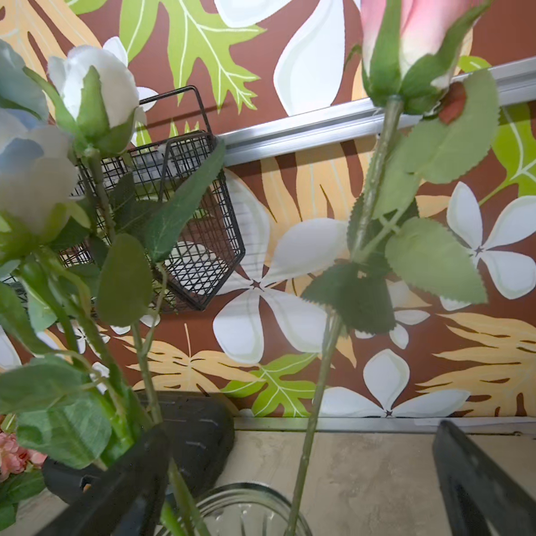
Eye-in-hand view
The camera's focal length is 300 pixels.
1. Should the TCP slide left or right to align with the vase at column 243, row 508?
Left
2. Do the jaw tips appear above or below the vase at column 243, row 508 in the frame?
Above
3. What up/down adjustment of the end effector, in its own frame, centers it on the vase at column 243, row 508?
Down: 100 mm
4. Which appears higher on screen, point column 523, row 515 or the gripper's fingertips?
The gripper's fingertips
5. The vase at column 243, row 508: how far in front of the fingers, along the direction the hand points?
Roughly 31 mm
